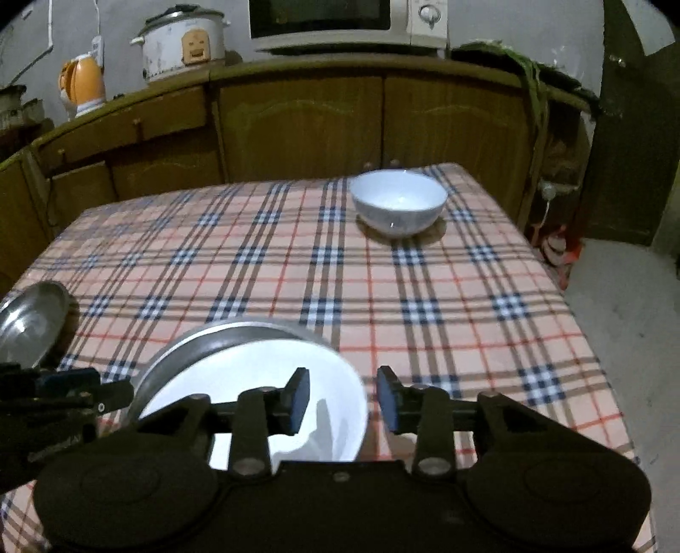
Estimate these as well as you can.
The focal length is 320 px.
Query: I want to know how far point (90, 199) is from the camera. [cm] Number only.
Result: 73.6
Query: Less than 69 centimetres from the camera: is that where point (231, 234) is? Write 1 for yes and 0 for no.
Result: 1
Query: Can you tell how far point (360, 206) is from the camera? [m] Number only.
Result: 0.381
